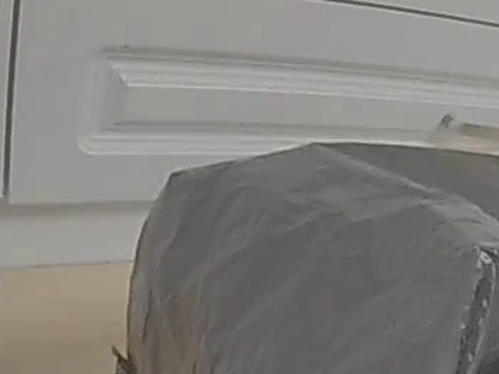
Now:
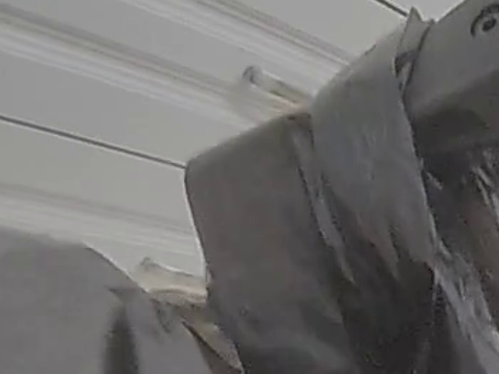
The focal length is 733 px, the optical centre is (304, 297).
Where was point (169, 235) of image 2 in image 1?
[468, 89]
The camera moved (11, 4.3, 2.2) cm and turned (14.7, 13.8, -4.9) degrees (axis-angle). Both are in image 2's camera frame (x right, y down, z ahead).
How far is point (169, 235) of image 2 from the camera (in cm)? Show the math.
Same point in image 1: (468, 89)
Lens distortion: too large to triangulate
Estimated depth ≈ 61.1 cm
